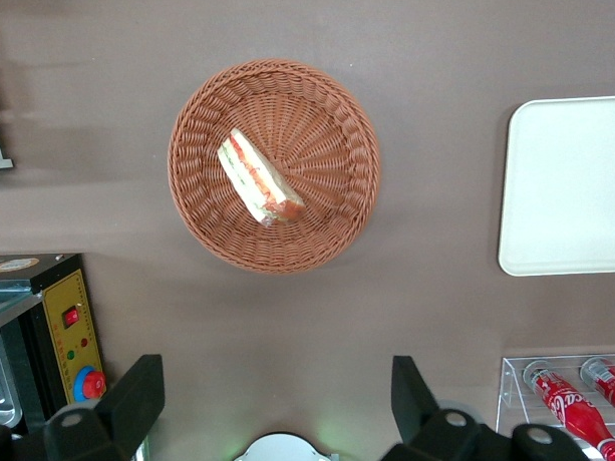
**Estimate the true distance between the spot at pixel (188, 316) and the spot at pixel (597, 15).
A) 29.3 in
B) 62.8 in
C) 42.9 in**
A

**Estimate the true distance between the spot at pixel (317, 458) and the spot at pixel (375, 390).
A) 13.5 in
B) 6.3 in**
B

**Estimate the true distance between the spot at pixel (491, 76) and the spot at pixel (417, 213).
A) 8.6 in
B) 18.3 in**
A

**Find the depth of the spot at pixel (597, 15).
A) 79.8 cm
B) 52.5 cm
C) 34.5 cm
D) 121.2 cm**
B

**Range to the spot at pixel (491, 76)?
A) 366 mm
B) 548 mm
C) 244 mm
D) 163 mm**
B

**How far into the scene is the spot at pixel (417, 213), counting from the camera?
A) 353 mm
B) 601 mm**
B

